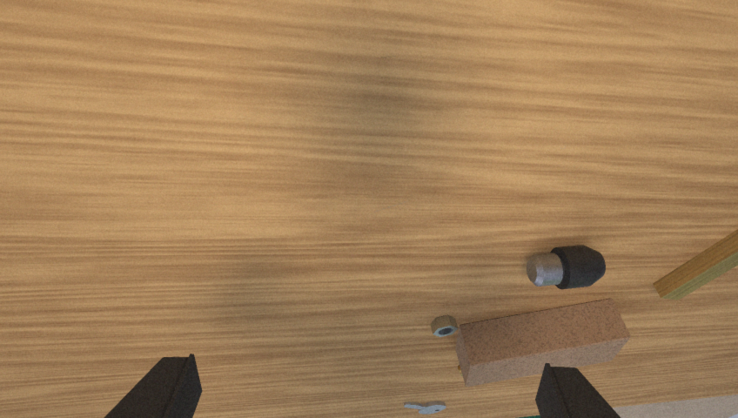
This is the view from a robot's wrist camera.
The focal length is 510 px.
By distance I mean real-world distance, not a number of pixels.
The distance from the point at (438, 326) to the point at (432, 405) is 158 mm.
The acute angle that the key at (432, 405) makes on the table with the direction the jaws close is 43°.
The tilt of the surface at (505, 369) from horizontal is 0°.
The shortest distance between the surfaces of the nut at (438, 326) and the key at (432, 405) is 134 mm.
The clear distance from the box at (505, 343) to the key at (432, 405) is 100 mm.
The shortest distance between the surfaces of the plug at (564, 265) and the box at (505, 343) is 56 mm.
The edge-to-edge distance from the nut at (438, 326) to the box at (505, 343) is 7 mm.
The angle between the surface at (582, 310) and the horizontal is 90°.
